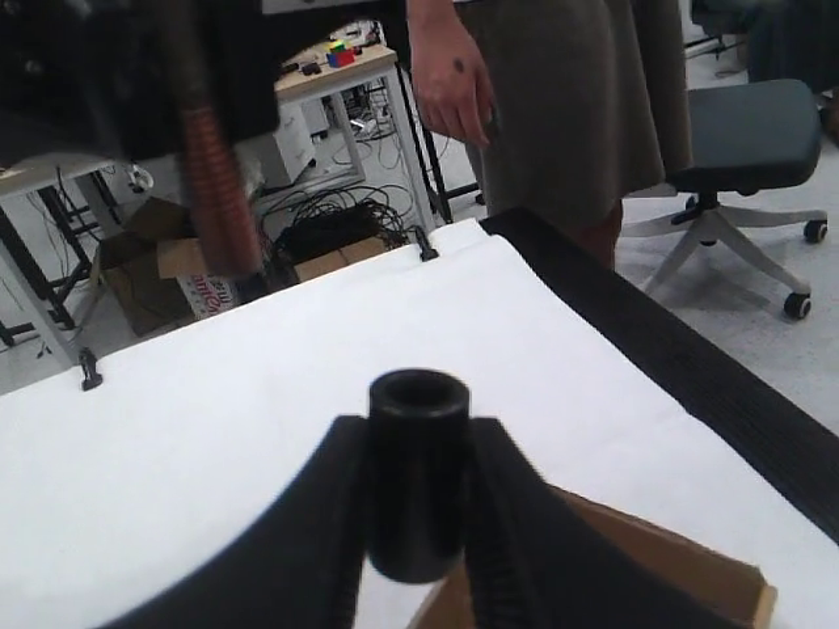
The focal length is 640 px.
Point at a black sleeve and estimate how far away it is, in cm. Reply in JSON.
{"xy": [417, 489], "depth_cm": 10.5}
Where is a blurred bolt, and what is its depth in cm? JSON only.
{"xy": [213, 177], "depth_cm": 10.0}
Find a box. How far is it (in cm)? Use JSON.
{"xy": [682, 564], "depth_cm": 35.9}
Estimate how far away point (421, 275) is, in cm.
74.2
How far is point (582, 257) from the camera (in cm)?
69.6
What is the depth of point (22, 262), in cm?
246.9
